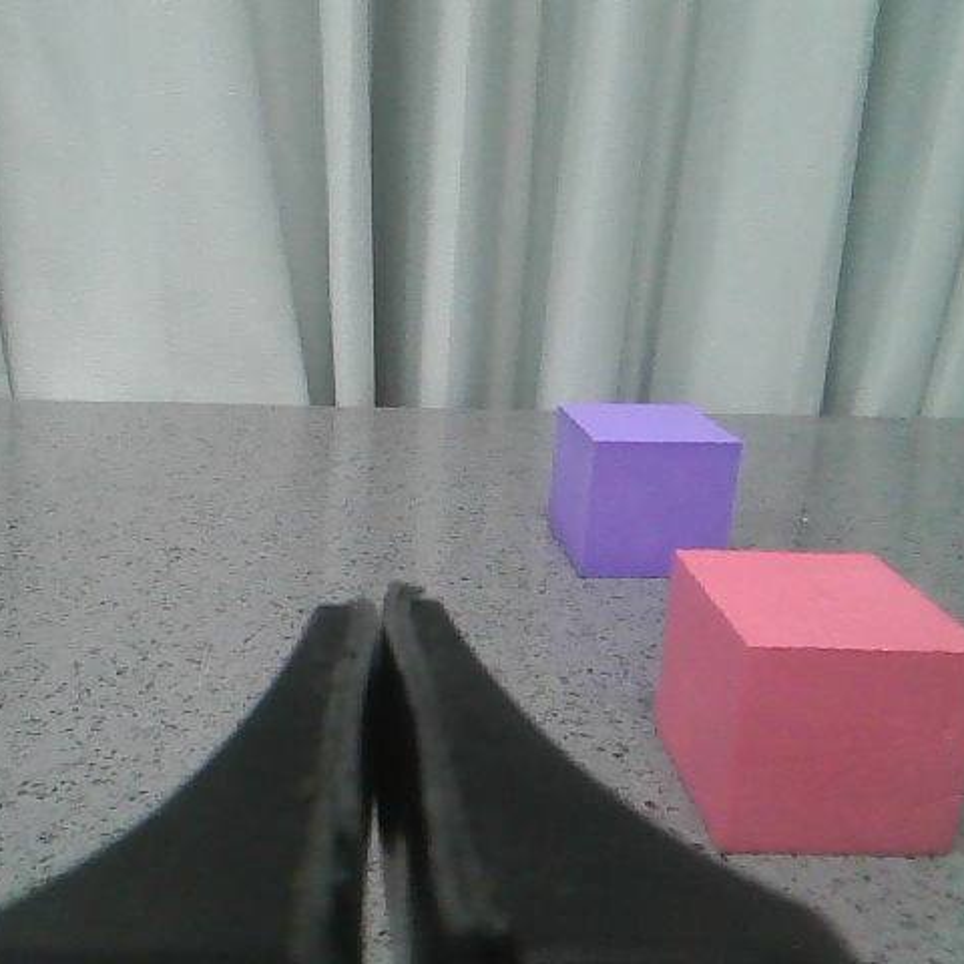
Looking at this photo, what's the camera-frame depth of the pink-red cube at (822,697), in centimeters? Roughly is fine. 24 cm
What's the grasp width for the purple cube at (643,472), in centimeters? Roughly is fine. 8 cm
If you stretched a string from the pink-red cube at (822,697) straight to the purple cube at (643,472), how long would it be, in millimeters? 167 mm
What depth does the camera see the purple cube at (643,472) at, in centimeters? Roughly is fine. 40 cm
